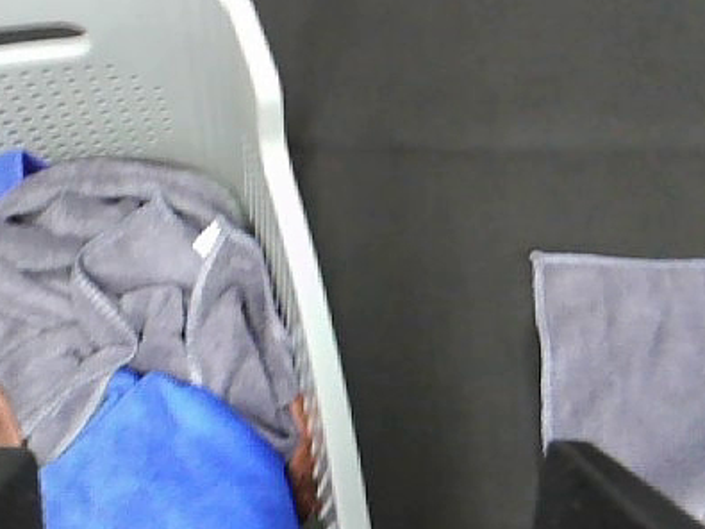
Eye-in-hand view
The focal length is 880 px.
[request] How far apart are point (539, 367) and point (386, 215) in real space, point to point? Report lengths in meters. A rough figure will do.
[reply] 0.13 meters
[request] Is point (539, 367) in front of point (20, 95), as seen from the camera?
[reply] nope
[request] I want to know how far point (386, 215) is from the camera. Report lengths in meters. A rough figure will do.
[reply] 0.54 meters
